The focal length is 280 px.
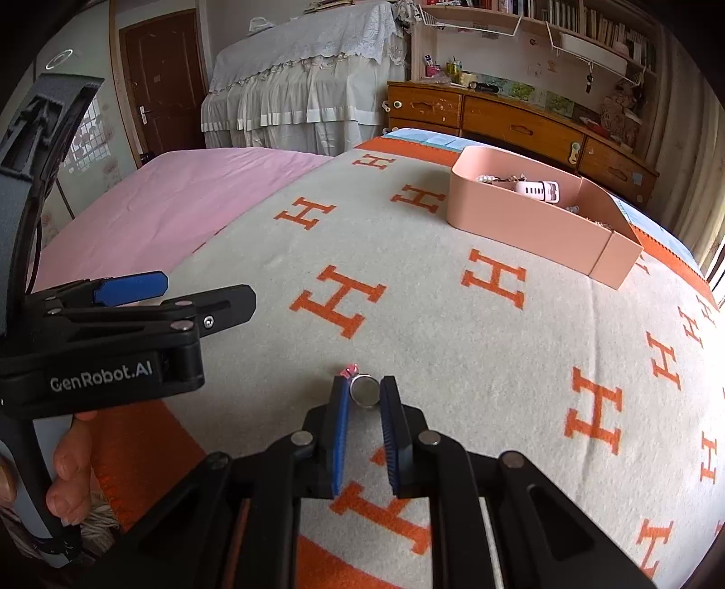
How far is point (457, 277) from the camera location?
177mm

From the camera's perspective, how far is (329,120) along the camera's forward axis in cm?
107.0

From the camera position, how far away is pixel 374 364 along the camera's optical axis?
140 millimetres

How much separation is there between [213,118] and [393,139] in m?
1.914

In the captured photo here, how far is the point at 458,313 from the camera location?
6.24 inches

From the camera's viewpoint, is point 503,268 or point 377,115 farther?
point 377,115

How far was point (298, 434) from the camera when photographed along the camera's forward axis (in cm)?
7.9

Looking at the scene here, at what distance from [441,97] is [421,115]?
126mm

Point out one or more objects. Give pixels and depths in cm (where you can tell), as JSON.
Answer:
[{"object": "wooden dresser", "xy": [499, 123], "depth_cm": 78.1}, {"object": "silver ring", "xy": [364, 391]}, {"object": "blanket", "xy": [453, 326], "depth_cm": 15.2}, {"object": "watch", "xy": [539, 190], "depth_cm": 18.7}, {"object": "tray", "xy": [521, 227], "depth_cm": 18.4}]

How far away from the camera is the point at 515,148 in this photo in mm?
843

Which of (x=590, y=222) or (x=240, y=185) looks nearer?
(x=590, y=222)

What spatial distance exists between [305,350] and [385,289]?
0.207 feet

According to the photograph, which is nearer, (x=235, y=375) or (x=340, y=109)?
(x=235, y=375)

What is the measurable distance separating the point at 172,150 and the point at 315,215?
3.146 metres

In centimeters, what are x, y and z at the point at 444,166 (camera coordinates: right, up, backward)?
(10.4, 18.6, -31.0)

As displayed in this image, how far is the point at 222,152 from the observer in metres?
0.863

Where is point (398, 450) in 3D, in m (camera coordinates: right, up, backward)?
(0.010, -0.040, -0.073)

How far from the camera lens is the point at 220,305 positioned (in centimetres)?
11.1
